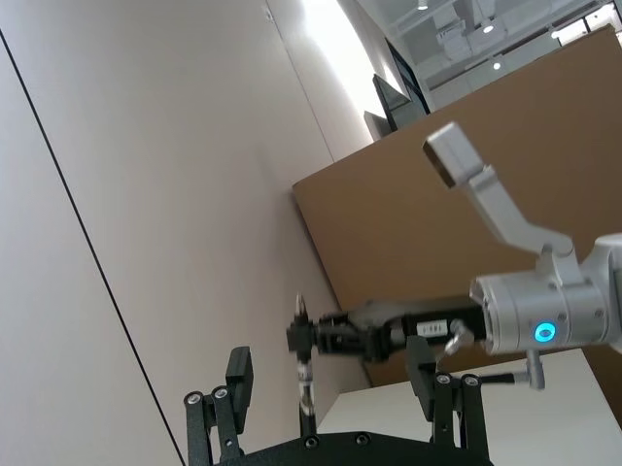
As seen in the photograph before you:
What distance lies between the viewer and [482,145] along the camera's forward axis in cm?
81.9

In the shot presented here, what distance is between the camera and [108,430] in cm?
45.3

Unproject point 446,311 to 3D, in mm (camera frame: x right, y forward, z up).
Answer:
(96, 275, -60)

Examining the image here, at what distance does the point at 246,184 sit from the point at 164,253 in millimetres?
304

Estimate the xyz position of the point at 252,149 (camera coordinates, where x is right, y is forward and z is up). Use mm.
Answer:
(-148, 941, 190)

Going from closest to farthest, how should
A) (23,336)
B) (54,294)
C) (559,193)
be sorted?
(23,336) < (54,294) < (559,193)

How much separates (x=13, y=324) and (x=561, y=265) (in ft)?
1.73

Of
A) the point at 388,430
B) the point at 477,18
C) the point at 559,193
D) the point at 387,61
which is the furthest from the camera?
the point at 477,18

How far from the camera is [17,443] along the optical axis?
381 mm

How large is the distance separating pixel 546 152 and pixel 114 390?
2.818 feet

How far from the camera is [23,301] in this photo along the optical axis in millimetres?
429

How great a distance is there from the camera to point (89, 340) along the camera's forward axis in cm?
47.3

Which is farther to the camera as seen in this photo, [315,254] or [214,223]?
[315,254]

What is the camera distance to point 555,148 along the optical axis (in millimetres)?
762

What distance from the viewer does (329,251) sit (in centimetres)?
100.6

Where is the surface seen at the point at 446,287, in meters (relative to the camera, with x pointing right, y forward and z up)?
(0.313, 0.893, -0.142)

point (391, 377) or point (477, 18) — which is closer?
point (391, 377)

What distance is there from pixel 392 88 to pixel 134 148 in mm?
2102

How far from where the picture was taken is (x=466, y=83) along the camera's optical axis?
3737 mm

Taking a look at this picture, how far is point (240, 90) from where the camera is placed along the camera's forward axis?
0.99 m

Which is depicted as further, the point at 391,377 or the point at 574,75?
the point at 391,377

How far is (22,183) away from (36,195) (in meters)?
0.02

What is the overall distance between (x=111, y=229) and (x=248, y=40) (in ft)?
2.72
